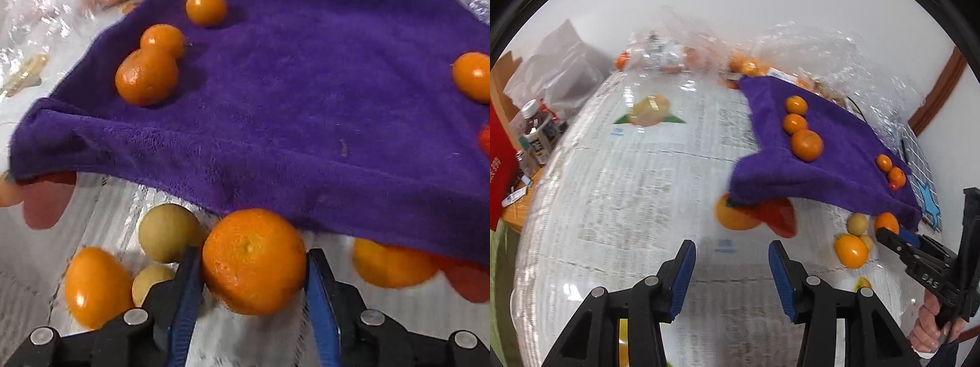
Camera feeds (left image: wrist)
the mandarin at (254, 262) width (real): 3.6 centimetres
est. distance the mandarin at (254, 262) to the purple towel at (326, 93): 12.1 centimetres
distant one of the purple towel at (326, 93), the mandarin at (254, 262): the purple towel
